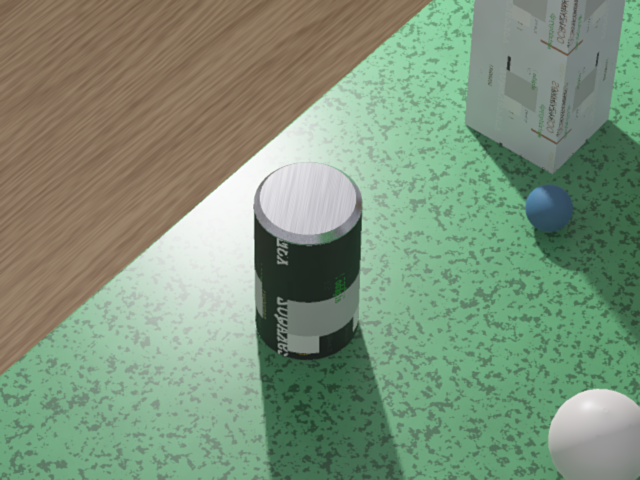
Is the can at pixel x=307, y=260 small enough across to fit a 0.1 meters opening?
yes
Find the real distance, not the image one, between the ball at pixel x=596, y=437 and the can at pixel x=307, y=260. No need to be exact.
0.2 meters
